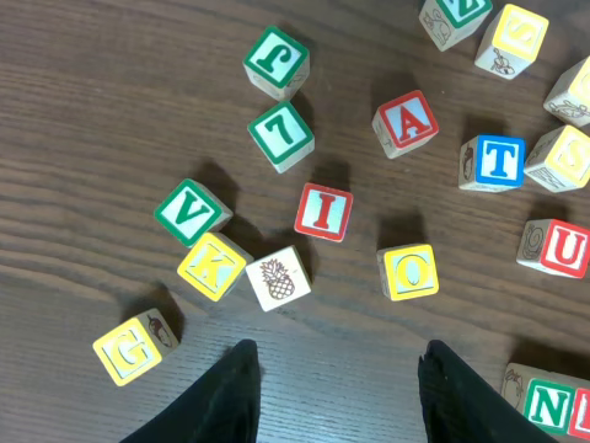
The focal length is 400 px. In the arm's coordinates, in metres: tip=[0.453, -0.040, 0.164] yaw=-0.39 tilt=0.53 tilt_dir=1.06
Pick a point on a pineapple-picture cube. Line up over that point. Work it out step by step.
Pineapple-picture cube: at (275, 272)
Where the gripper would land: (316, 291)
Offset right in the image ≈ -0.025 m
Offset up in the image ≈ 0.014 m
Image right, in the arm's axes = (cos(yaw), sin(yaw)) = (cos(-0.39), sin(-0.39)) = (0.925, -0.380)
Image up, in the arm's axes = (-sin(yaw), cos(yaw)) = (0.380, 0.925)
Move = offset right · image right + offset up · image up = -0.025 · (0.925, -0.380) + 0.014 · (0.380, 0.925) = (-0.018, 0.022) m
Target = tip + move = (0.453, -0.040) + (-0.018, 0.022) = (0.435, -0.018) m
Length of the move = √((-0.018)² + 0.022²) = 0.028 m
Lined up already (within 0.02 m)? 0.028 ≥ 0.02, so no
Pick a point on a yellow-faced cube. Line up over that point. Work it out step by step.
Yellow-faced cube: at (406, 262)
Where the gripper would land: (316, 291)
Offset right in the image ≈ 0.052 m
Offset up in the image ≈ 0.020 m
Image right, in the arm's axes = (cos(yaw), sin(yaw)) = (cos(-0.39), sin(-0.39)) = (0.925, -0.380)
Image up, in the arm's axes = (-sin(yaw), cos(yaw)) = (0.380, 0.925)
Move = offset right · image right + offset up · image up = 0.052 · (0.925, -0.380) + 0.020 · (0.380, 0.925) = (0.056, -0.001) m
Target = tip + move = (0.453, -0.040) + (0.056, -0.001) = (0.509, -0.041) m
Length of the move = √(0.056² + (-0.001)²) = 0.056 m
Lined up already (within 0.02 m)? 0.056 ≥ 0.02, so no
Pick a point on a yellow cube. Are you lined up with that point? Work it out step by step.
Yellow cube: at (568, 154)
Where the gripper would land: (316, 291)
Offset right in the image ≈ 0.154 m
Offset up in the image ≈ 0.089 m
Image right, in the arm's axes = (cos(yaw), sin(yaw)) = (cos(-0.39), sin(-0.39)) = (0.925, -0.380)
Image up, in the arm's axes = (-sin(yaw), cos(yaw)) = (0.380, 0.925)
Move = offset right · image right + offset up · image up = 0.154 · (0.925, -0.380) + 0.089 · (0.380, 0.925) = (0.176, 0.024) m
Target = tip + move = (0.453, -0.040) + (0.176, 0.024) = (0.629, -0.016) m
Length of the move = √(0.176² + 0.024²) = 0.178 m
Lined up (within 0.02 m)? 0.178 ≥ 0.02, so no
